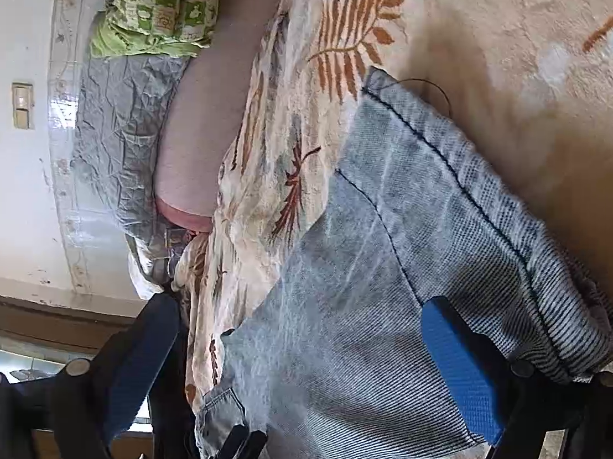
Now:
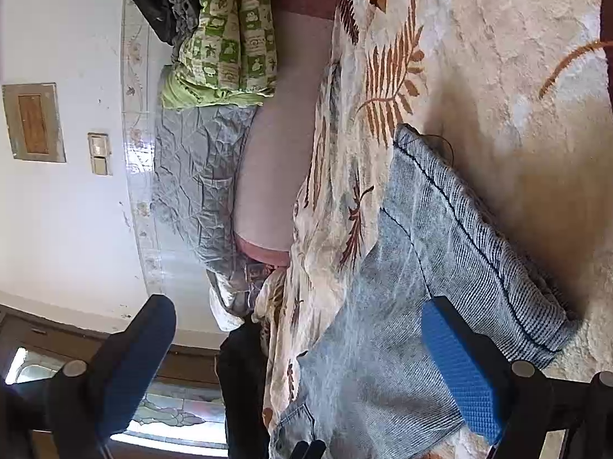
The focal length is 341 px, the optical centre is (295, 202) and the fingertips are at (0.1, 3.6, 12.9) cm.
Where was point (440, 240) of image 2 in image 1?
[426, 213]
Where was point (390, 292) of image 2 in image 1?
[342, 274]
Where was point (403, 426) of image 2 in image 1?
[371, 448]
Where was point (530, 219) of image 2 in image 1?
[569, 201]
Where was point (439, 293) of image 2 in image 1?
[423, 283]
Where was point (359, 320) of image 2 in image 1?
[299, 305]
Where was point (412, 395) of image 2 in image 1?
[381, 411]
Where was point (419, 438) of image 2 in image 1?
out of view
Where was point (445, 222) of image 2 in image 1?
[438, 190]
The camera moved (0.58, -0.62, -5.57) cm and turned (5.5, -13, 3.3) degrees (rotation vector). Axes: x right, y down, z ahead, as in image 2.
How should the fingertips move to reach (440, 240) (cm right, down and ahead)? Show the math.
Same point in image 1: (426, 213)
Lens distortion: small
Corrected for the turn = (426, 213) rotated by (-5.5, 13, -3.3) degrees = (528, 239)
Parallax in x = 528 - 440 = 88 px
Pixels from centre = 528 - 295 = 233 px
Depth = (focal length * move right - pixels from centre * move ahead) / parallax = (341 * 0.58 - 233 * (-5.57)) / 88 = (197.78 - (-1297.81)) / 88 = 1495.59 / 88 = 17.0 cm
Right of the camera ≈ 7.7 cm
Down from the camera ≈ 2.0 cm
From the fingertips = (right, down, depth) - fingertips = (7.7, 2.0, 17.0) - (0.1, 3.6, 12.9) = (7.6, -1.6, 4.1) cm
Would the fingertips close on that exact spot? no
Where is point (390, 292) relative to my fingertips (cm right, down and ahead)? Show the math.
Same point in image 1: (342, 274)
Lens distortion: too large to triangulate
Estimated depth ≈ 24.1 cm
Right of the camera ≈ 7.0 cm
Down from the camera ≈ 6.7 cm
From the fingertips = (right, down, depth) - fingertips = (7.0, 6.7, 24.1) - (0.1, 3.6, 12.9) = (6.9, 3.1, 11.2) cm
Would the fingertips close on that exact spot? no
